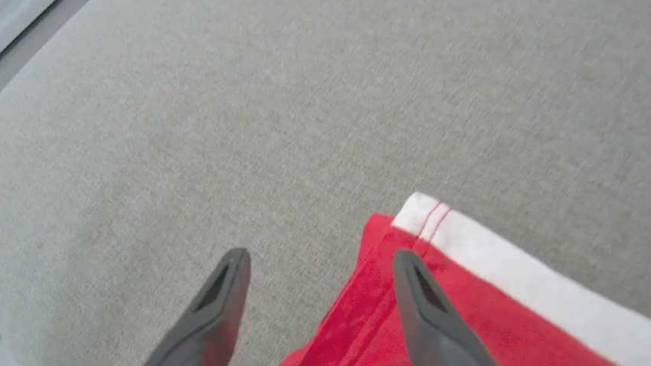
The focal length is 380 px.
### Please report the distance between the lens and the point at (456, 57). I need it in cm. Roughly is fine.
Maybe 24 cm.

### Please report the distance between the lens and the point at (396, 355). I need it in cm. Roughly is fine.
Maybe 13 cm.

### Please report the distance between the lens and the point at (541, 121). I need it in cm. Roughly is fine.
Maybe 20 cm.

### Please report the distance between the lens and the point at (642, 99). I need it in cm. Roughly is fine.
Maybe 19 cm.

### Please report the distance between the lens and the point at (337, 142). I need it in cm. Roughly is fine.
Maybe 23 cm.

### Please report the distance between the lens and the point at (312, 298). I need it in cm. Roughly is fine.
Maybe 18 cm.

